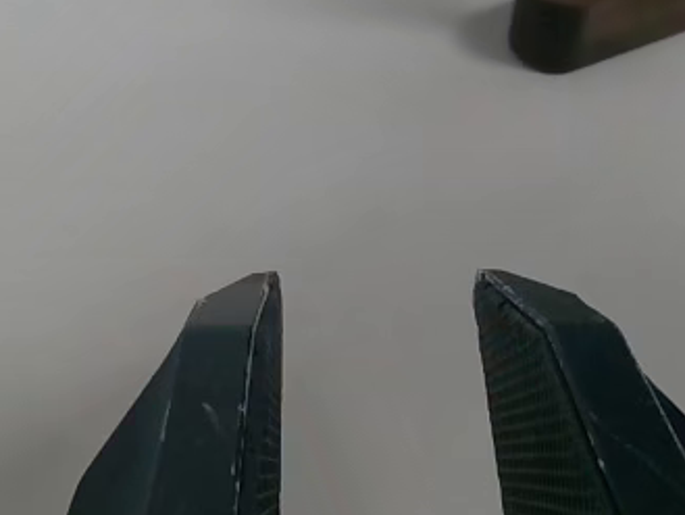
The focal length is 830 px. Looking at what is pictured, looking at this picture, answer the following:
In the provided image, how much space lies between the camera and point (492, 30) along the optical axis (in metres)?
0.22

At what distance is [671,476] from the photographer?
0.07 m

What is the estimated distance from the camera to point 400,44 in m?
0.21

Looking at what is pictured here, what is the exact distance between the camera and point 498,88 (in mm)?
203

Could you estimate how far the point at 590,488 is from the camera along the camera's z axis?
0.222 ft

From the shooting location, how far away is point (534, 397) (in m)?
0.08

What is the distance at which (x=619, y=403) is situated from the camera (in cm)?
7.2

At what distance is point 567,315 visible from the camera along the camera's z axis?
0.272ft

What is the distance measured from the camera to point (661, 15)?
0.21 m
